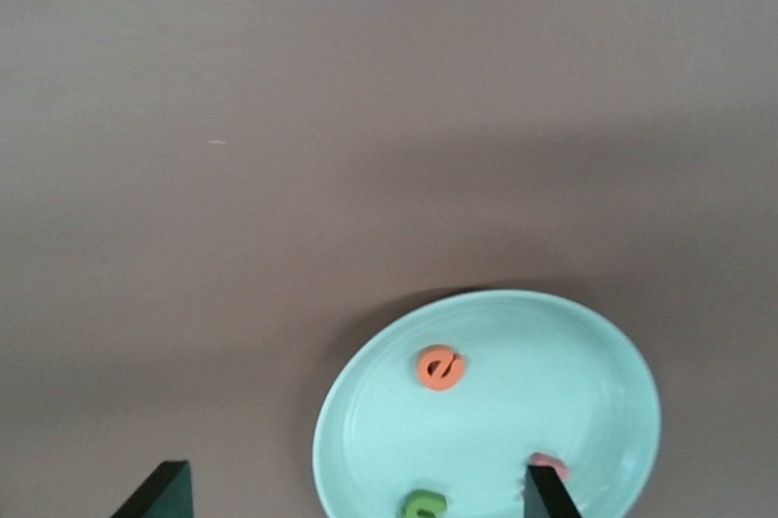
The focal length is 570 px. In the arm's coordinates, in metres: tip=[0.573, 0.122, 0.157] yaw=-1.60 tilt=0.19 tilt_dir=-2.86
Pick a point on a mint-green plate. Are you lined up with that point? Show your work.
Mint-green plate: at (554, 385)
Where the gripper would land: (360, 298)
Gap right in the picture ~ 0.112 m
Gap up in the picture ~ -0.059 m
Picture right, in the arm's axes = (cos(yaw), sin(yaw)) = (cos(-1.60), sin(-1.60)) = (-0.029, -1.000)
Picture up, in the arm's axes = (-sin(yaw), cos(yaw)) = (1.000, -0.029)
Move = gap right * picture right + gap up * picture up = 0.112 * (-0.029, -1.000) + (-0.059) * (1.000, -0.029) = (-0.062, -0.110) m
New position = tip + move = (0.573, 0.122) + (-0.062, -0.110) = (0.511, 0.012) m
Distance to move = sqrt((-0.062)**2 + (-0.110)**2) = 0.126 m
Lined up (within 0.02 m)? 0.126 >= 0.02, so no
